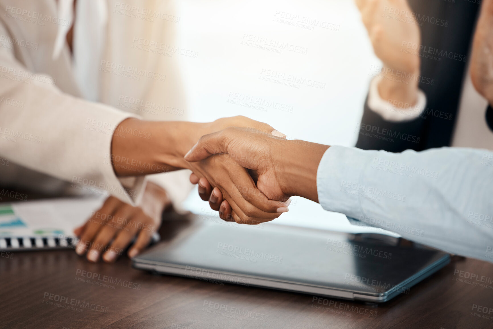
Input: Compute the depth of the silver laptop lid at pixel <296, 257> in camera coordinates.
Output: 63.2 centimeters
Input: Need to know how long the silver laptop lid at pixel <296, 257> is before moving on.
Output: 37.0 centimeters
